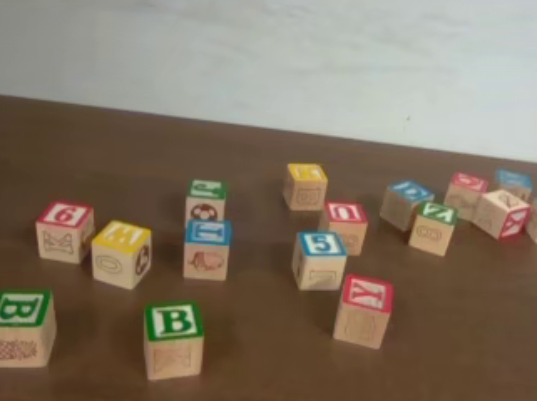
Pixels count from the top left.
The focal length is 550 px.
Operator: In a horizontally mirrored copy of this shot, the block at x=19, y=324 sits on which side of the blue-lettered cube at x=208, y=234, right or left?
a) right
b) left
Robot: a
Operator: With the camera looking straight north, which compass direction, east or west, leads from the block at x=19, y=324 toward the blue-lettered cube at x=208, y=234?
a) west
b) east
Robot: b
Operator: Were the photo printed and hung upside down on a wall, which of the blue-lettered cube at x=208, y=234 or the block at x=19, y=324 would be seen nearer the ceiling?
a) the blue-lettered cube
b) the block
Robot: b
